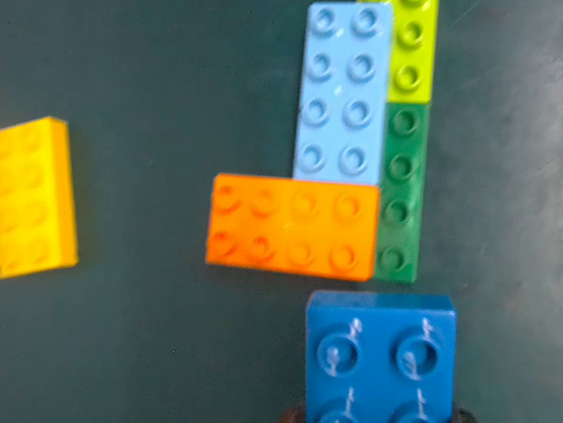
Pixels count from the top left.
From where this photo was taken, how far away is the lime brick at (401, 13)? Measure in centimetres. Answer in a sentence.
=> Relative to the camera, the lime brick at (401, 13) sits at a depth of 15 cm.
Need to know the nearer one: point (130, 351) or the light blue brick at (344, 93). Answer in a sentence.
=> Of the light blue brick at (344, 93) and point (130, 351), the one nearer the lens is the light blue brick at (344, 93).
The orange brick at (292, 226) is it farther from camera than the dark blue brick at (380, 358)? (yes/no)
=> yes
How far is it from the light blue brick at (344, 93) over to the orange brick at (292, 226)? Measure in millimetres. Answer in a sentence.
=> In the real scene, the light blue brick at (344, 93) and the orange brick at (292, 226) are separated by 49 mm, point to point.
